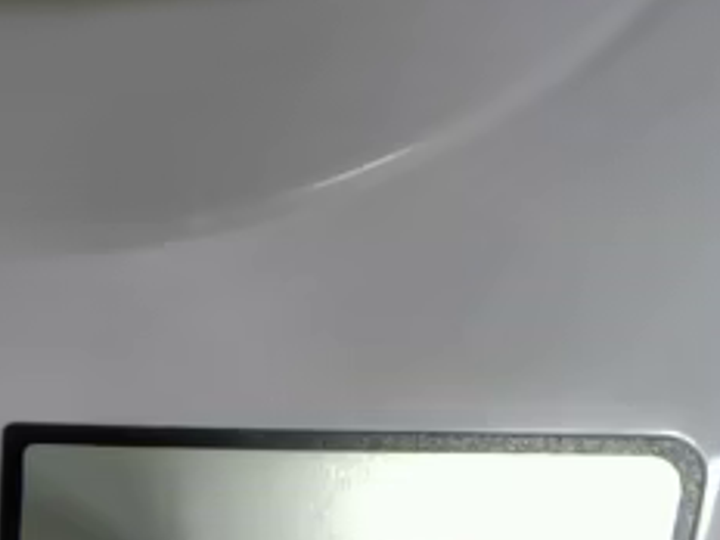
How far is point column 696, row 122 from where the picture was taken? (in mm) 106
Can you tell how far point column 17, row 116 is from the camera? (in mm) 84
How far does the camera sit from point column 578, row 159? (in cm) 10.2
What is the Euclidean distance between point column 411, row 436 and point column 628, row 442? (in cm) 2.3
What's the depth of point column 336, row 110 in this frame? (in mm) 94
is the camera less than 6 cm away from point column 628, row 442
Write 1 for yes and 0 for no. 0
